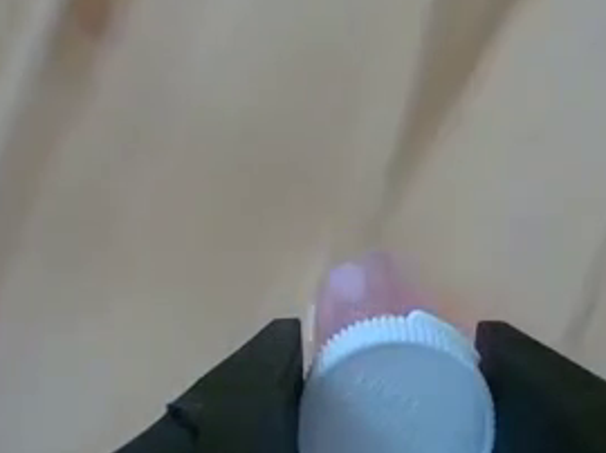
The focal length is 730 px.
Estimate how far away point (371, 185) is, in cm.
22.3
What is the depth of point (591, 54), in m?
0.23
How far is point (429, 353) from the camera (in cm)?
8.8
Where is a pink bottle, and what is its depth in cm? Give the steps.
Position in the image: (389, 409)
Endpoints: (306, 386), (485, 386)
Span in the image = 485 - 306 = 179 px
Physical span ≈ 2.2 cm
Distance from the camera = focal length * physical span / span in the image = 730 * 2.2 / 179 = 9.0 cm
